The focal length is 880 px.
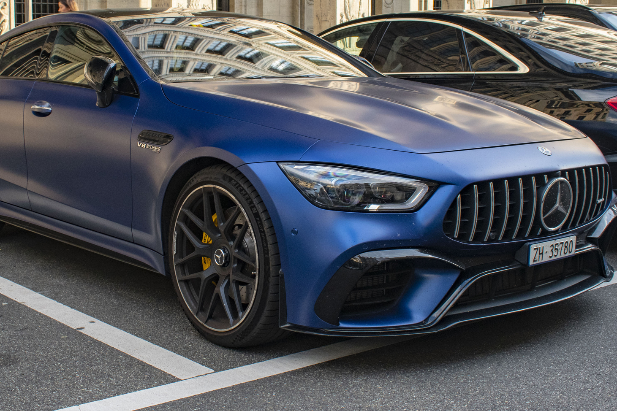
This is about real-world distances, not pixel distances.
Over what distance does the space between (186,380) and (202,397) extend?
0.19 metres

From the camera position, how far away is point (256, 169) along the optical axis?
3.69 metres

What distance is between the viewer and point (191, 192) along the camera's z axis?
3970 millimetres

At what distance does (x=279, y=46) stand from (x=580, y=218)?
1.95 meters

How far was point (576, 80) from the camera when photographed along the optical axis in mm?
5847

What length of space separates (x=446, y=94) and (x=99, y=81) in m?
1.81

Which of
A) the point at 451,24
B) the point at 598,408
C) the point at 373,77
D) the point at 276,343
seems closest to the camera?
the point at 598,408

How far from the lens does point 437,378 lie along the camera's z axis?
3664 millimetres

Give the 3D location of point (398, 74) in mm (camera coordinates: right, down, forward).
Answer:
(720, -1058, 7119)

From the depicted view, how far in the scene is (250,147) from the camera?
3767 mm

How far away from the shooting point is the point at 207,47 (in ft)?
15.6

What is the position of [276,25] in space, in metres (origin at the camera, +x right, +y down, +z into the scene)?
(-0.21, -1.16, 5.61)

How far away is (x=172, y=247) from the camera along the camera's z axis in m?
4.10

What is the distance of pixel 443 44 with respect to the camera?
22.4ft

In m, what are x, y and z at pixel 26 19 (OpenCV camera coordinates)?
(-5.61, -3.70, 17.06)

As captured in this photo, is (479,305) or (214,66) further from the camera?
(214,66)

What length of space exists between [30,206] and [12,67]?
3.38ft

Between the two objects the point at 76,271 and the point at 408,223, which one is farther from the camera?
the point at 76,271

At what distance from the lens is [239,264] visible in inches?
151

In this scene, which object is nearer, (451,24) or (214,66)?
(214,66)

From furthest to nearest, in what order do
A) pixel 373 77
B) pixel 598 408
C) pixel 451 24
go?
pixel 451 24, pixel 373 77, pixel 598 408

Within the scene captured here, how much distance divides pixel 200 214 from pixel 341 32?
169 inches

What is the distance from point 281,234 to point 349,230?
0.95 feet
